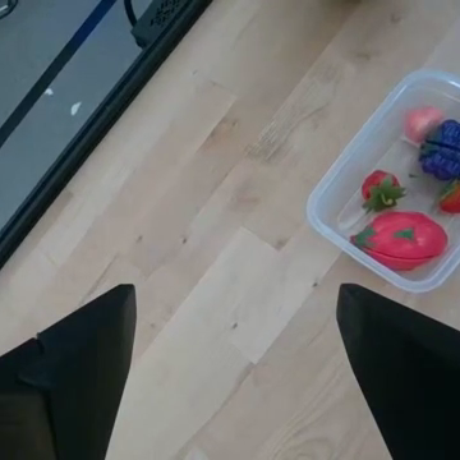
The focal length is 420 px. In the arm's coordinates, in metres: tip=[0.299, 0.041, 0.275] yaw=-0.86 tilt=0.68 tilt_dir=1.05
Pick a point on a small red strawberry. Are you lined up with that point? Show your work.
Small red strawberry: at (456, 198)
Where the gripper would land if it went straight down: (297, 340)
Offset right in the image ≈ 0.140 m
Offset up in the image ≈ 0.113 m
Image right, in the arm's axes = (cos(yaw), sin(yaw)) = (cos(-0.86), sin(-0.86)) = (0.652, -0.758)
Image up, in the arm's axes = (-sin(yaw), cos(yaw)) = (0.758, 0.652)
Move = offset right × image right + offset up × image up = 0.140 × (0.652, -0.758) + 0.113 × (0.758, 0.652) = (0.177, -0.032) m
Goal = tip + move = (0.299, 0.041) + (0.177, -0.032) = (0.476, 0.009) m
Distance to move = √(0.177² + (-0.032)²) = 0.180 m
Lined up (within 0.02 m)? 0.180 ≥ 0.02, so no
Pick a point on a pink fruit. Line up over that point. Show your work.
Pink fruit: at (424, 116)
Where the gripper would land if it went straight down: (297, 340)
Offset right in the image ≈ 0.125 m
Offset up in the image ≈ 0.188 m
Image right, in the arm's axes = (cos(yaw), sin(yaw)) = (cos(-0.86), sin(-0.86)) = (0.652, -0.758)
Image up, in the arm's axes = (-sin(yaw), cos(yaw)) = (0.758, 0.652)
Move = offset right × image right + offset up × image up = 0.125 × (0.652, -0.758) + 0.188 × (0.758, 0.652) = (0.224, 0.028) m
Goal = tip + move = (0.299, 0.041) + (0.224, 0.028) = (0.523, 0.069) m
Distance to move = √(0.224² + 0.028²) = 0.226 m
Already lined up (within 0.02 m)? 0.226 ≥ 0.02, so no
